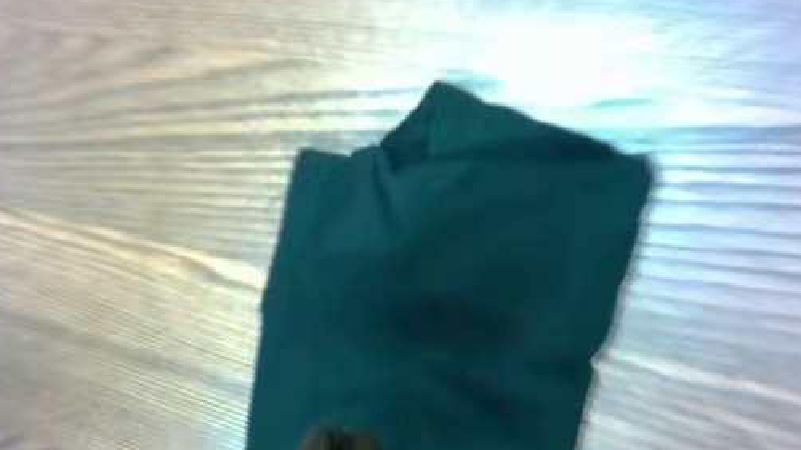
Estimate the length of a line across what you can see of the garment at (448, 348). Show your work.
Actual span ≈ 17.9 cm
Opposite edges: (263, 299), (588, 385)
Span in the image = √((588 - 263)² + (385 - 299)²) = 336 px
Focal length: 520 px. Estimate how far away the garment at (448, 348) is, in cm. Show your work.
Depth = focal length · actual span / span in the image = 520 · 17.9 / 336 = 27.7 cm
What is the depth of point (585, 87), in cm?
24.8
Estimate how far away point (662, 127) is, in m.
0.24
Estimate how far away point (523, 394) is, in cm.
25.6
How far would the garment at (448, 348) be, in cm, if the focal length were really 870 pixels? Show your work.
Depth = focal length · actual span / span in the image = 870 · 17.9 / 336 = 46.3 cm
